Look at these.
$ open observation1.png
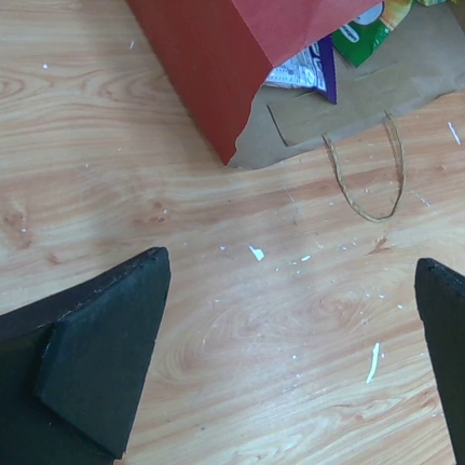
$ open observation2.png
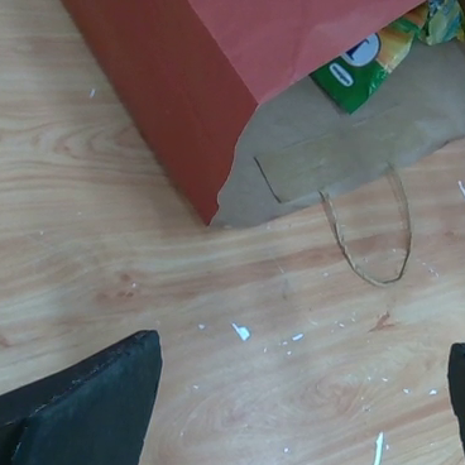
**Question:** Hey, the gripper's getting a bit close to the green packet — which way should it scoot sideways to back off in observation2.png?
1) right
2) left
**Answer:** 2

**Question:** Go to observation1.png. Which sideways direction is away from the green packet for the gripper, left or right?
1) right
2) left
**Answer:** 2

